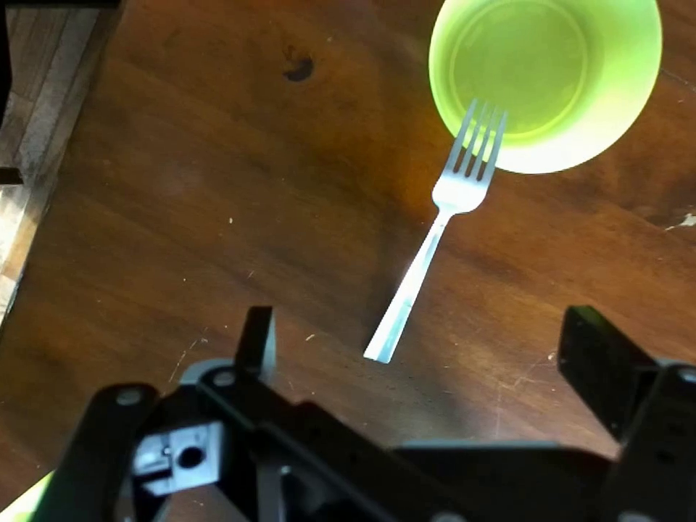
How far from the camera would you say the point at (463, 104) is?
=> Maybe 33.7cm.
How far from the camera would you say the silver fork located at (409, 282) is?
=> Maybe 35.1cm.
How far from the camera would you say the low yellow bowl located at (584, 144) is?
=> Maybe 30.9cm.
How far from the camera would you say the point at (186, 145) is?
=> Maybe 34.6cm.
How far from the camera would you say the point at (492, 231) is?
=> Maybe 35.6cm.
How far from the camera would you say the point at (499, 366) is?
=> Maybe 37.7cm.
